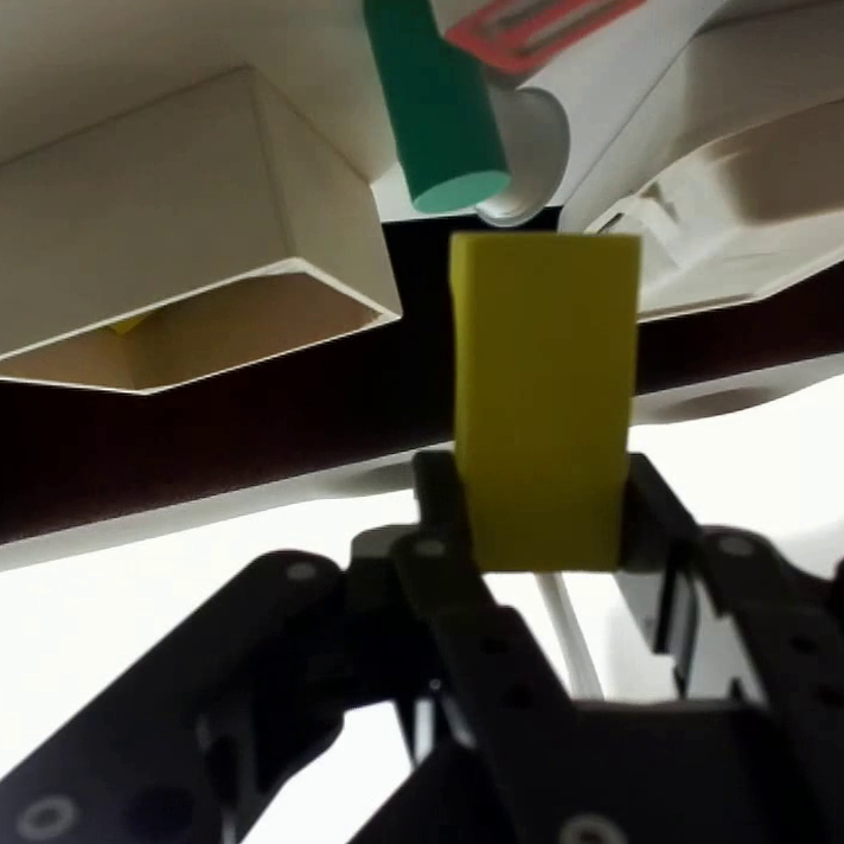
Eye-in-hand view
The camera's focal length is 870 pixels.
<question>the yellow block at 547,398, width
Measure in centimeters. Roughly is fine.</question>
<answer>3</answer>
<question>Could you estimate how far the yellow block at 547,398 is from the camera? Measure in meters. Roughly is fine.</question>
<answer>0.15</answer>
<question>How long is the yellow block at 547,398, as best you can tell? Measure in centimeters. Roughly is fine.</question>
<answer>6</answer>
